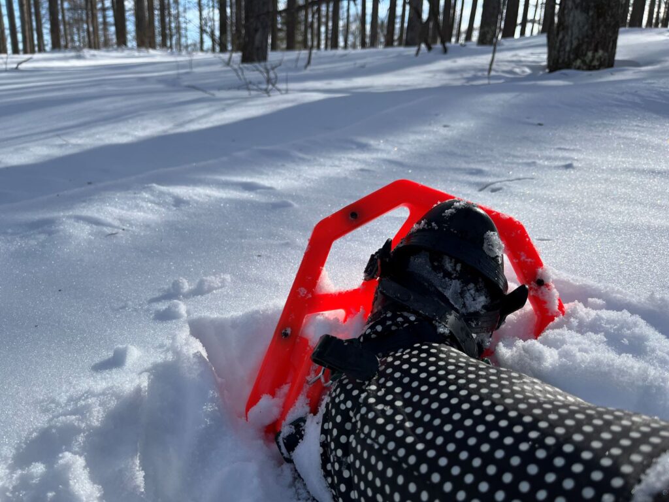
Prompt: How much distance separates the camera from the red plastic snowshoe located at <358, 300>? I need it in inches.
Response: Around 25.8 inches.

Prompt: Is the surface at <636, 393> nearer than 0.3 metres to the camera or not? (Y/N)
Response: N.

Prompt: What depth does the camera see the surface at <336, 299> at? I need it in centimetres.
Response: Around 63.3 centimetres.

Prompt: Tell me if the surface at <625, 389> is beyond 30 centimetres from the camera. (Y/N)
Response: Y.

